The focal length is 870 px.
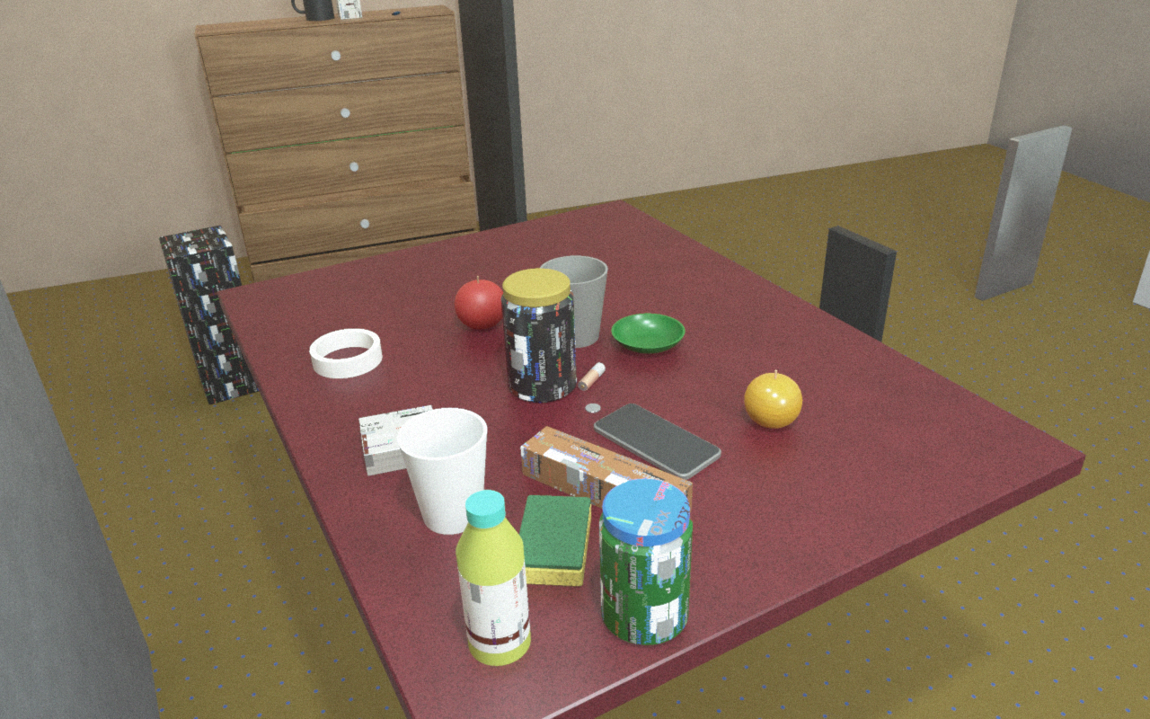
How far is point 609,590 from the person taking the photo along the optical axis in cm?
71.9

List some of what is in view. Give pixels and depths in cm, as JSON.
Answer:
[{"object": "jar", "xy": [539, 334], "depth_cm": 101.1}, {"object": "battery", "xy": [591, 377], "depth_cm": 109.0}]

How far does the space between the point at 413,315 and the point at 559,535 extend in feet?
1.852

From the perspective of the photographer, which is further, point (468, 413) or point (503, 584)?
point (468, 413)

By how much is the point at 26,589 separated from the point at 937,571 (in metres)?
1.537

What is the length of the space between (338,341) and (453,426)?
38.5 centimetres

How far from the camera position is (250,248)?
269.3 centimetres

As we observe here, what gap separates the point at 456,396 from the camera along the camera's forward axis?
42.69 inches

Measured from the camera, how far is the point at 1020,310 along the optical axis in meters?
2.648

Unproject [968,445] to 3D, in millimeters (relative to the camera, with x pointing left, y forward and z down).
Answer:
(-437, 964, 95)

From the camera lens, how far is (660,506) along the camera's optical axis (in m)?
0.698

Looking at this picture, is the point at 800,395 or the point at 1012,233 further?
the point at 1012,233

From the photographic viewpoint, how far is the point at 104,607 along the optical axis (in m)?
1.263

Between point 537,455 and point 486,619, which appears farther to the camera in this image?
point 537,455

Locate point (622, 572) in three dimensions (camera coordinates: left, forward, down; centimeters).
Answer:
(-3.8, 69.6, 17.1)

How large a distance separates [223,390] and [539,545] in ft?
5.824

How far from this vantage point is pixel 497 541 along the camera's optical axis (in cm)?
66.9

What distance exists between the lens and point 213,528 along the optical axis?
1.895 m
